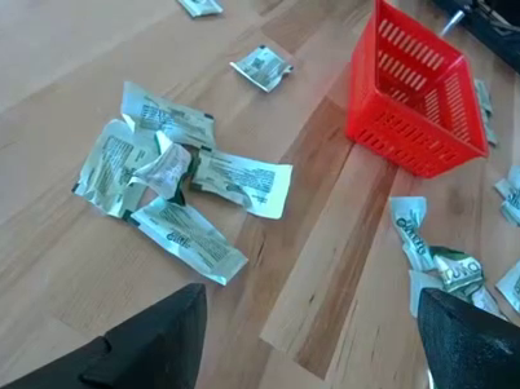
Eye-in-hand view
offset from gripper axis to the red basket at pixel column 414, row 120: Right by 3.5 inches; up by 1.2 inches.
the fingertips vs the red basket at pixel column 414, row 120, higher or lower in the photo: Lower.
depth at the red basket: 12.4 inches.
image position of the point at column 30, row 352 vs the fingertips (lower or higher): Lower.
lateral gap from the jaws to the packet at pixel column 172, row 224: Left by 2.7 inches.
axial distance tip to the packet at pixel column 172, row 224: 4.7 inches.
